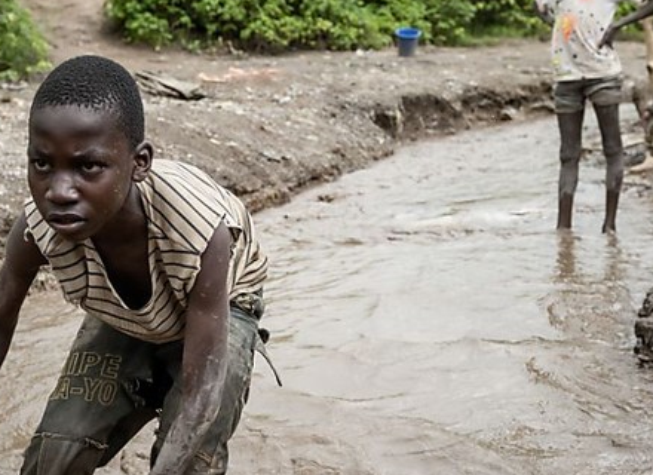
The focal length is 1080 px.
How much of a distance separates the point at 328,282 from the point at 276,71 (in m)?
5.48

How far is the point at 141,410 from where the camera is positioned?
263 cm

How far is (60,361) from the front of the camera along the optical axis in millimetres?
4538

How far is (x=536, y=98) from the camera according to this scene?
11583 millimetres

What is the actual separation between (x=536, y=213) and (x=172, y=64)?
5.34m

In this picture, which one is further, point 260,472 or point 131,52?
point 131,52

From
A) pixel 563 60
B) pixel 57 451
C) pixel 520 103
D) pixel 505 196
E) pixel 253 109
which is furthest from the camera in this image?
pixel 520 103

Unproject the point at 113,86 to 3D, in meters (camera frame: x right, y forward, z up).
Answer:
(-0.41, 2.13, 0.29)

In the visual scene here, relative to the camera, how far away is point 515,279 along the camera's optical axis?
5.45m

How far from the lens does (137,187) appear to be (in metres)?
2.28

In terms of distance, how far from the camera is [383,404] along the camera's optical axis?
4.03m

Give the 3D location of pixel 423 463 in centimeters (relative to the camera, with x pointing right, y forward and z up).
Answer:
(32, 353, -75)

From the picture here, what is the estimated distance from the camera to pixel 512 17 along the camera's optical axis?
1511 cm

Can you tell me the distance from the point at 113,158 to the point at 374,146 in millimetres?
7243

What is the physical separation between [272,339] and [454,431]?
1259 millimetres

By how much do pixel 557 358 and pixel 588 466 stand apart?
987 mm

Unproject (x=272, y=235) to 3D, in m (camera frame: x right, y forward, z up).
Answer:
(-0.33, 6.70, 0.01)

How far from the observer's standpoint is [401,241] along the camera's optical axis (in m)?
6.42

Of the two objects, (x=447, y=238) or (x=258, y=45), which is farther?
(x=258, y=45)

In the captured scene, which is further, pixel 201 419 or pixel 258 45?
pixel 258 45

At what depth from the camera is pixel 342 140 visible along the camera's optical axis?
893cm

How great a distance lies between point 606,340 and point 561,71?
1.82 m

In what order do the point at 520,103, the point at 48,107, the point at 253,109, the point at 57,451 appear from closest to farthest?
the point at 48,107
the point at 57,451
the point at 253,109
the point at 520,103
